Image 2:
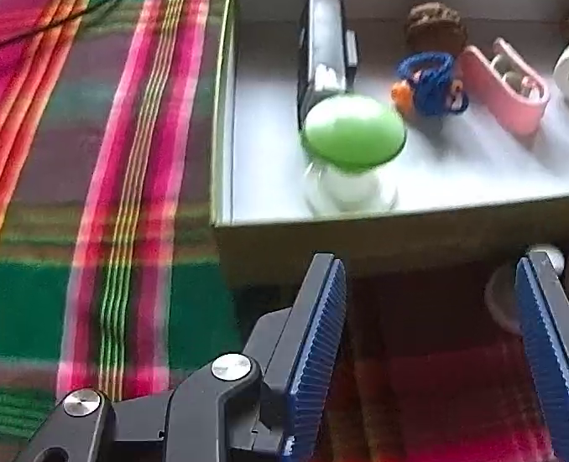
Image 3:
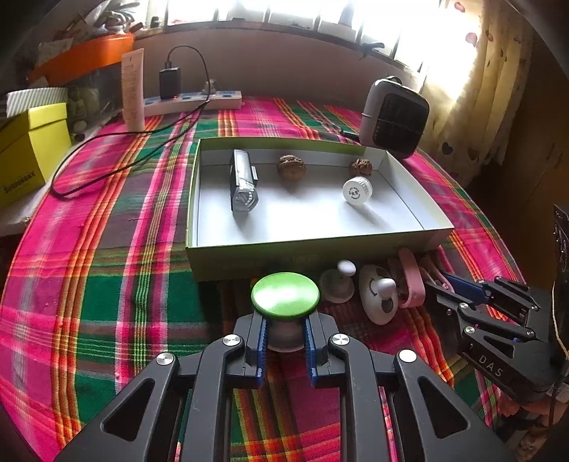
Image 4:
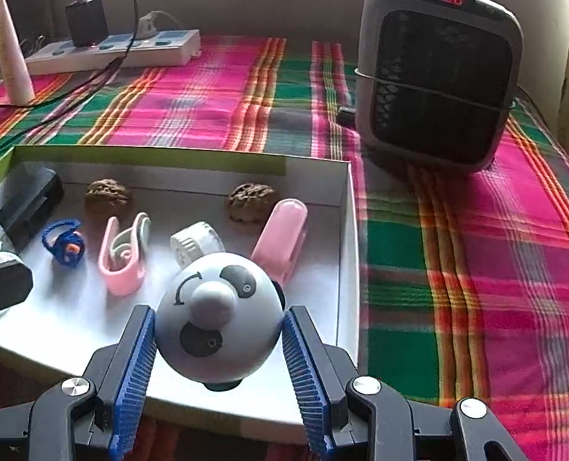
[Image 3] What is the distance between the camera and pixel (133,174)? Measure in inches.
7.9 in.
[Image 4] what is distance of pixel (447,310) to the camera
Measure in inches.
7.3 in.
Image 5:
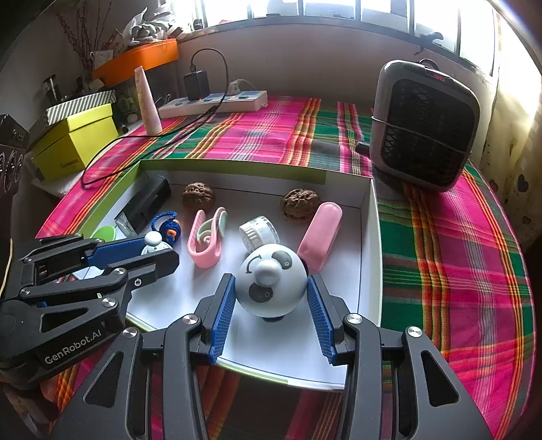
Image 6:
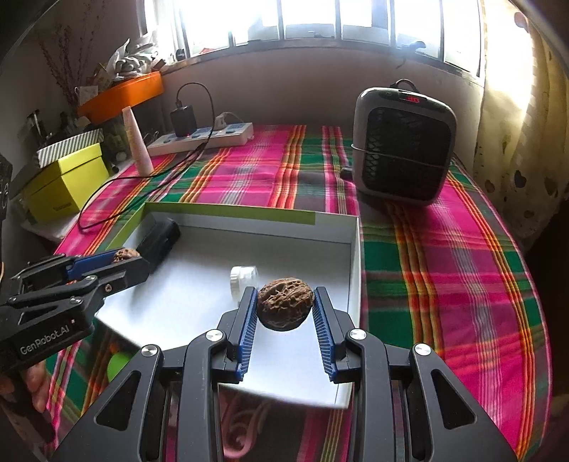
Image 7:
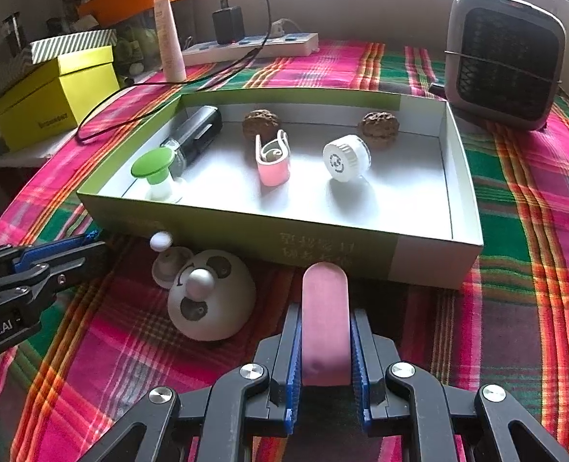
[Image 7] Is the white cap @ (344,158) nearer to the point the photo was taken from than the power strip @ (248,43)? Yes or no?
Yes.
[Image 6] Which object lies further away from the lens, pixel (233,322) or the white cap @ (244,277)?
The white cap @ (244,277).
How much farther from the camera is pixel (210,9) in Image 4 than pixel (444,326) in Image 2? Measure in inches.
13.9 in.
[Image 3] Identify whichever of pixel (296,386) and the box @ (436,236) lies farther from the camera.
The box @ (436,236).
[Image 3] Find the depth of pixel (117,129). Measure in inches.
11.1 in.
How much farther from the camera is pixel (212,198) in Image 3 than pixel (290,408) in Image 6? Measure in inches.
3.0 in.
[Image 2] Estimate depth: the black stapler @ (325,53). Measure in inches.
7.5 in.
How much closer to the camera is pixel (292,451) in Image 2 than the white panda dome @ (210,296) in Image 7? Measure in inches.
2.0 in.
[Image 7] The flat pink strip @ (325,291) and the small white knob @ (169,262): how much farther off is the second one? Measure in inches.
1.5 in.
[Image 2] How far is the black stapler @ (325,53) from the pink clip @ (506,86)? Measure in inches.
3.0 in.
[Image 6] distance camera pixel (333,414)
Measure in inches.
4.2 in.
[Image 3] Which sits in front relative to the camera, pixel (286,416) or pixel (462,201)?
Pixel (286,416).
